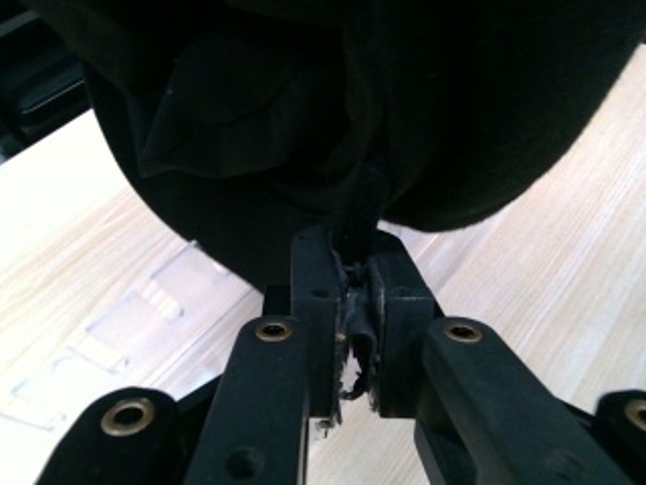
In the actual world, the surface at column 37, row 257 is how far from the surface at column 523, row 358? Use cm.
35.8cm
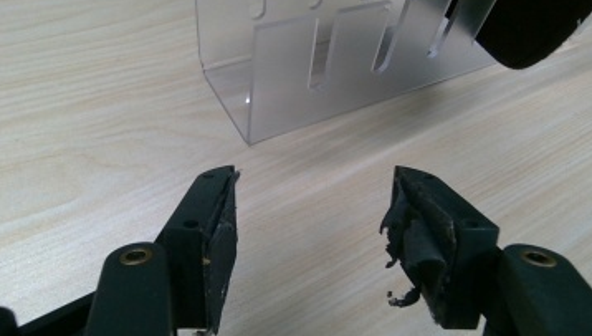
In the actual world, the surface at column 458, row 131 is how far from the surface at column 86, row 62? Use cm.
23.4cm
